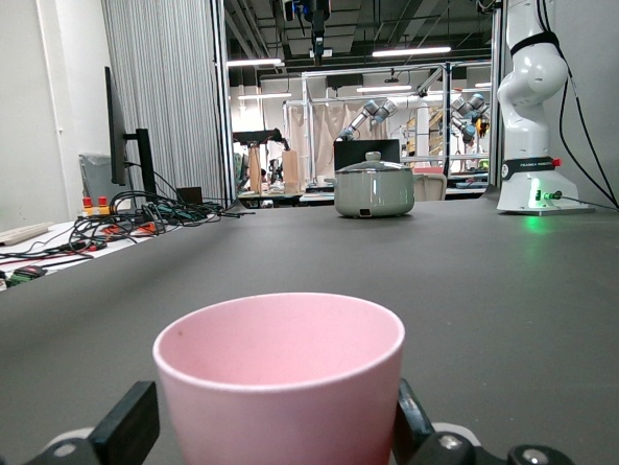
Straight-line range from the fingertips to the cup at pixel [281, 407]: 6.7 cm.
